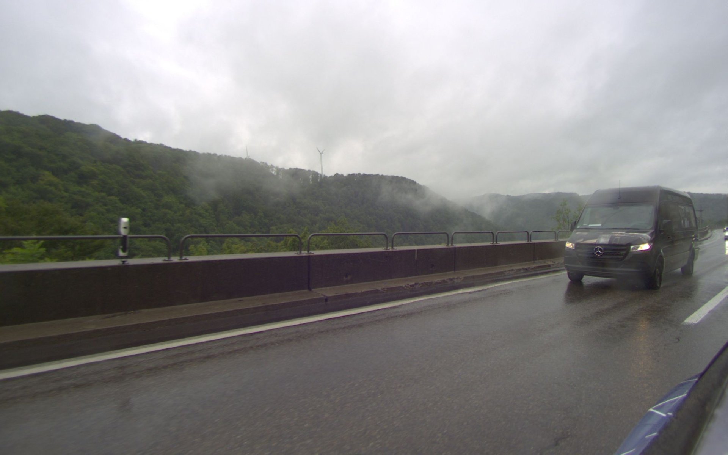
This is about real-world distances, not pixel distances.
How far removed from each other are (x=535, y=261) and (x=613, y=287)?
508 cm

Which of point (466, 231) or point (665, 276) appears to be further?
point (466, 231)

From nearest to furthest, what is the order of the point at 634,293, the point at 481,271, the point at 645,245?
the point at 634,293 → the point at 645,245 → the point at 481,271

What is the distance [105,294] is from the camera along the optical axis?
18.0 feet

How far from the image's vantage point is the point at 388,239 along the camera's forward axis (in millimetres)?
9331

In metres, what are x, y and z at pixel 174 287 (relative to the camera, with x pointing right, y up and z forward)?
(-2.98, -1.00, 6.07)

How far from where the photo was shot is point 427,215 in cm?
982

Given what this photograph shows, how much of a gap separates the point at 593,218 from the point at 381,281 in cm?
544

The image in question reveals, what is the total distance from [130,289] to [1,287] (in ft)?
4.69

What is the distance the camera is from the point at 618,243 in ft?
29.3

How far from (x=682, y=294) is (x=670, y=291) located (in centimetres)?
58

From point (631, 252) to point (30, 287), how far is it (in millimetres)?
11369

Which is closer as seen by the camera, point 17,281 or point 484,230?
point 17,281

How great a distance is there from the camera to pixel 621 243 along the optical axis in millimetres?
8888

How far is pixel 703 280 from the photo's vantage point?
992 cm

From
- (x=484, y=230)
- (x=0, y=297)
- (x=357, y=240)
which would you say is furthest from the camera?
(x=357, y=240)

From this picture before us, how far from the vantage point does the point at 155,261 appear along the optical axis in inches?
237

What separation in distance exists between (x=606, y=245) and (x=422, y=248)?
438cm

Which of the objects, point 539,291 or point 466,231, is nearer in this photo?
point 539,291

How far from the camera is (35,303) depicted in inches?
196

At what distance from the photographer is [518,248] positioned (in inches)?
522

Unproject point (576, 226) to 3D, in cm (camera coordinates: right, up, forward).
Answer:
(604, -8, 1045)

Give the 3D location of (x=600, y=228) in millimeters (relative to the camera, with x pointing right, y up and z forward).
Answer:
(6261, -133, 9752)
